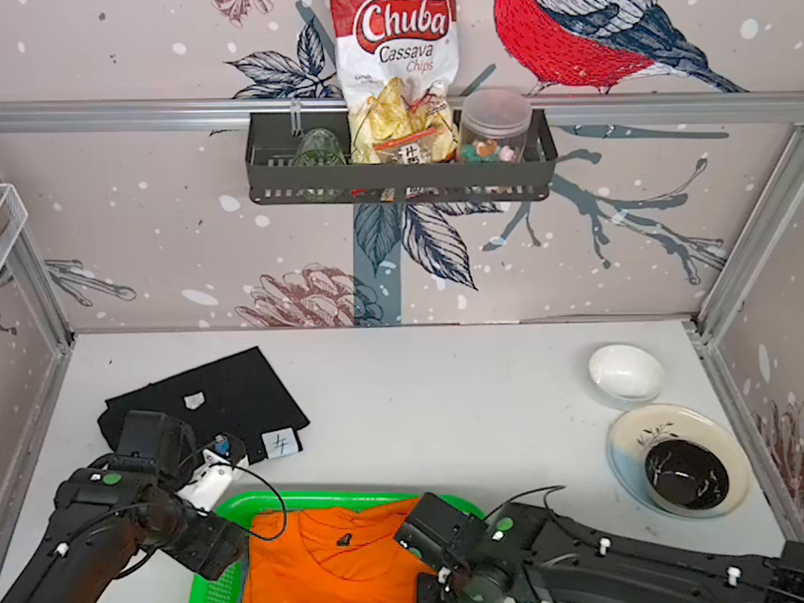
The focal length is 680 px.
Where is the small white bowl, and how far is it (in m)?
(621, 372), 1.127 m
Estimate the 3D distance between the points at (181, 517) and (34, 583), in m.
0.219
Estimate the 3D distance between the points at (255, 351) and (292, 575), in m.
0.449
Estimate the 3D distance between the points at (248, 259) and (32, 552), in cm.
57.5
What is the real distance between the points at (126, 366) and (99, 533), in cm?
68.3
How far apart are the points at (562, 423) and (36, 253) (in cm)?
91.5
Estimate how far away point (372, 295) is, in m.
1.244
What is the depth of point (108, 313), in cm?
124.7
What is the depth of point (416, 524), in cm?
67.6
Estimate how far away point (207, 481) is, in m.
0.767
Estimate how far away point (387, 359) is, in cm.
119.1
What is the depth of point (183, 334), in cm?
124.8
